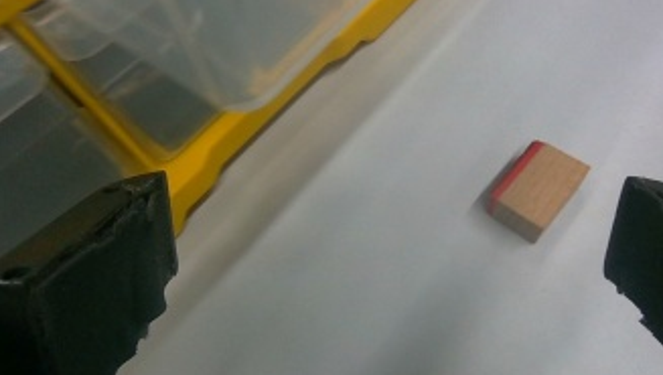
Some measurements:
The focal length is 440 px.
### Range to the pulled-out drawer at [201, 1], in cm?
about 15.3 centimetres

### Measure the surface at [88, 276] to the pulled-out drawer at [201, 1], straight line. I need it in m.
about 0.118 metres

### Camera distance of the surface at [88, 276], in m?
about 0.064 metres

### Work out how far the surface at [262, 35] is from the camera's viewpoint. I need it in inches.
about 7.5 inches

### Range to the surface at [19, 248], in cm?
about 6.3 centimetres

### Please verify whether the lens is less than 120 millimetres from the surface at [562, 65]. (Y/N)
N

